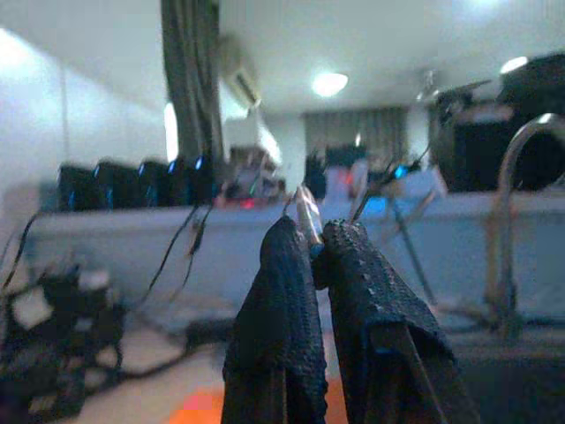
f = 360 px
Work out how far the spot at (308,336) is from the camera's viewpoint.
Answer:
6.2 cm
Length of the straight line joining the spot at (308,336) and the thin silvery utensil @ (309,215)?
Answer:
6.2 cm
Estimate the camera's range to the spot at (70,389).
Answer:
44.0 cm
The thin silvery utensil @ (309,215) is how far from the camera?
Answer:
12.0 cm
